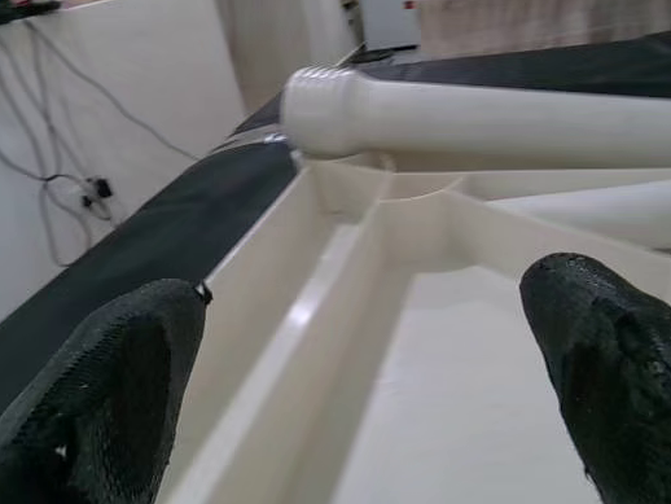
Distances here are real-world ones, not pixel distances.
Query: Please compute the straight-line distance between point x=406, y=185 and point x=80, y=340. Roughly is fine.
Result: 25 centimeters.
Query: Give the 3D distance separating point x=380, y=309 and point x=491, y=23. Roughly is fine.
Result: 103 centimeters.
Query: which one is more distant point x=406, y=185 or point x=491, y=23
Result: Point x=491, y=23.
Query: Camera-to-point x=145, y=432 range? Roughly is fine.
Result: 8 centimeters.
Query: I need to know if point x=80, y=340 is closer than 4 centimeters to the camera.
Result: No.
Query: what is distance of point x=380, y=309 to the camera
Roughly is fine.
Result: 26 centimeters.
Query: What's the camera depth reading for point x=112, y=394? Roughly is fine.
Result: 7 centimeters.
